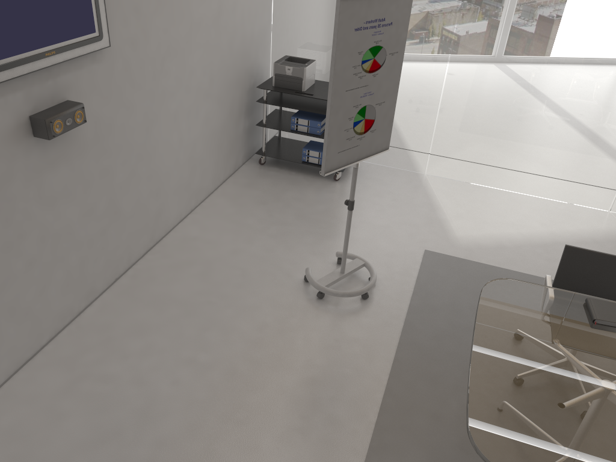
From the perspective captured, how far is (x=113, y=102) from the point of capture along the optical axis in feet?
11.4

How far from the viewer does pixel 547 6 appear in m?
4.72

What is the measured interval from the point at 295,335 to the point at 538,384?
1.64 m

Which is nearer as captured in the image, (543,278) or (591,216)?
(543,278)

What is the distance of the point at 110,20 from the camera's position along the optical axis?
327 centimetres

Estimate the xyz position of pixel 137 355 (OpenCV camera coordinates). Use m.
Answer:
(-1.07, 0.78, 3.36)

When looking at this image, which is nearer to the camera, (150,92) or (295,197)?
(150,92)

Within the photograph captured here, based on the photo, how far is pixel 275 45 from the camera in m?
5.71

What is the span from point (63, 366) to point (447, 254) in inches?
120

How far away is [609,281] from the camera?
3.28 metres

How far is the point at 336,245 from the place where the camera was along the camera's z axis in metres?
4.57

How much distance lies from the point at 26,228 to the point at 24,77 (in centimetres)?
83

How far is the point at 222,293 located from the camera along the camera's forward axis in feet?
12.9

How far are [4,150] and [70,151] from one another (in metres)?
0.49

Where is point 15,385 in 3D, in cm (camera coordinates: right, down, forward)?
(-170, 90, 310)

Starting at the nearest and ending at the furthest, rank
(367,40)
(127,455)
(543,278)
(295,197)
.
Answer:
(127,455), (367,40), (543,278), (295,197)

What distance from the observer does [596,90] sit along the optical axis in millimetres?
4924

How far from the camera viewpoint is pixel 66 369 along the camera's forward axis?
10.6ft

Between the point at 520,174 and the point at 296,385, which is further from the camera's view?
the point at 520,174

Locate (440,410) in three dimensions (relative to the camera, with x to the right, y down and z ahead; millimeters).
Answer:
(779, 1059, 3146)

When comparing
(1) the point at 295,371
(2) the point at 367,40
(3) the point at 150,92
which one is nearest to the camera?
(2) the point at 367,40

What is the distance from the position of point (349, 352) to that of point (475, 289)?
127 centimetres

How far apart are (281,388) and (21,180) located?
188cm
